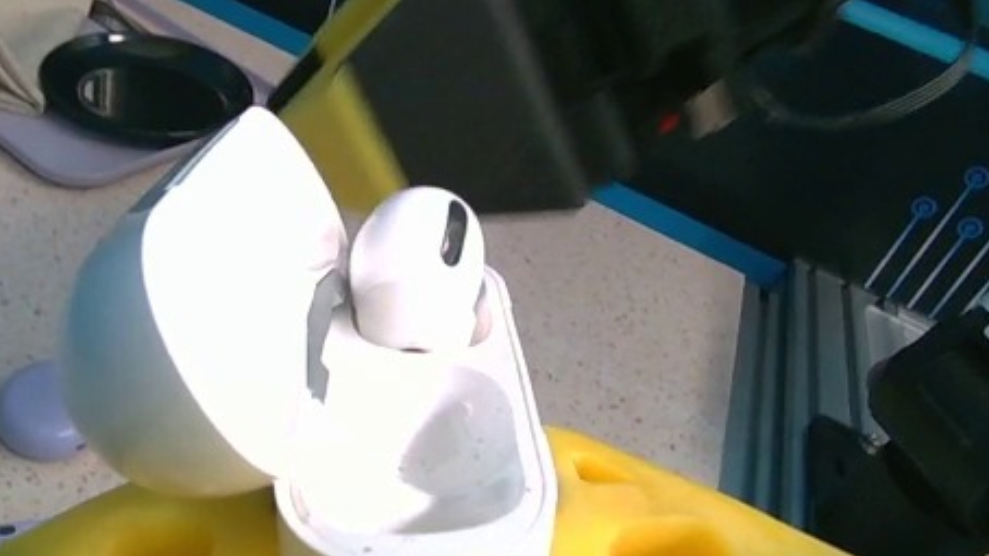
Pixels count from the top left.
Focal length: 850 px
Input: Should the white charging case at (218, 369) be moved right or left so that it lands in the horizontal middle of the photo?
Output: right
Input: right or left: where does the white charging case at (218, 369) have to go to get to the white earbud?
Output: right
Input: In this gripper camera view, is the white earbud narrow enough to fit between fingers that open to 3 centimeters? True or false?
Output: True.
